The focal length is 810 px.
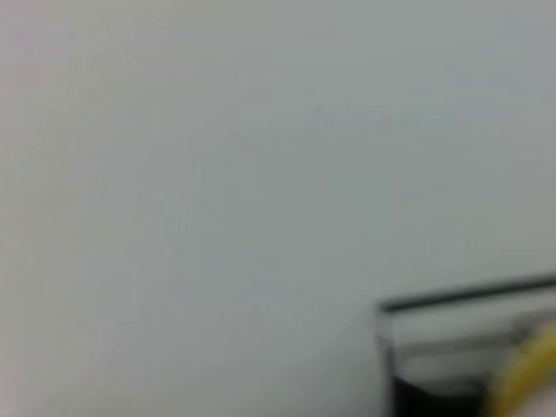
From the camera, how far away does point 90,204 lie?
575 millimetres

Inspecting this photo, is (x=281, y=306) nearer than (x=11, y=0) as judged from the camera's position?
No

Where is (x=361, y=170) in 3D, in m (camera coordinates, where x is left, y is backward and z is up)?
(-0.058, -0.553, 0.026)

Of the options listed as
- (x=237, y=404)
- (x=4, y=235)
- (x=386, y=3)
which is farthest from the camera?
(x=237, y=404)

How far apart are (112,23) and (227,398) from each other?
33.4cm

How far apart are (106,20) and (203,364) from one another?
0.963 ft

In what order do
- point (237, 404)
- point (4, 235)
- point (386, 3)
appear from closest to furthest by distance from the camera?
point (386, 3), point (4, 235), point (237, 404)

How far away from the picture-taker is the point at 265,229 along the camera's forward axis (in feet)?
1.913

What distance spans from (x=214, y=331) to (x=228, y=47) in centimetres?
24.1

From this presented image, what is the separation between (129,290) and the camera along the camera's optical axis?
0.619 m

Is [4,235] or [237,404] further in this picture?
[237,404]

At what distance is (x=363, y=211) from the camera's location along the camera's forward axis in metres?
0.572

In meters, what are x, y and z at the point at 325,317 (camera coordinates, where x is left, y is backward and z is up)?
(-0.037, -0.630, -0.085)

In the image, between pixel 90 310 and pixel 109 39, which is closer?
pixel 109 39

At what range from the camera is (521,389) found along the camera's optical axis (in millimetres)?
519

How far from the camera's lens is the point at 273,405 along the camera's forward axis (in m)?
0.687

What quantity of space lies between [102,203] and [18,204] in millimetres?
58

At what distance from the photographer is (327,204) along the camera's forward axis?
1.869ft

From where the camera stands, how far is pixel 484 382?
68.0cm

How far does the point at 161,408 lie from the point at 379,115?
0.324m

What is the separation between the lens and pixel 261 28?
19.53 inches

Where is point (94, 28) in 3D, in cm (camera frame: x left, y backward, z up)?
(11.0, -50.1, 10.9)

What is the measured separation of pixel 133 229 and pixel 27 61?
0.453 feet
